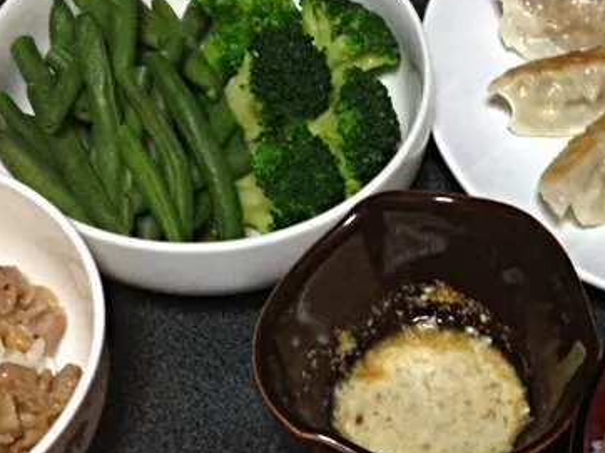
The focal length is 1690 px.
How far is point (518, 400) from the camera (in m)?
0.510
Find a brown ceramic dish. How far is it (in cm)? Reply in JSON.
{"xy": [383, 306], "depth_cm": 51.9}
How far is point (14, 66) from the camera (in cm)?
54.9
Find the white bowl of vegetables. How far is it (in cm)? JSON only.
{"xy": [206, 94], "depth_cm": 55.9}
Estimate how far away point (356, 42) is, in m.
0.545
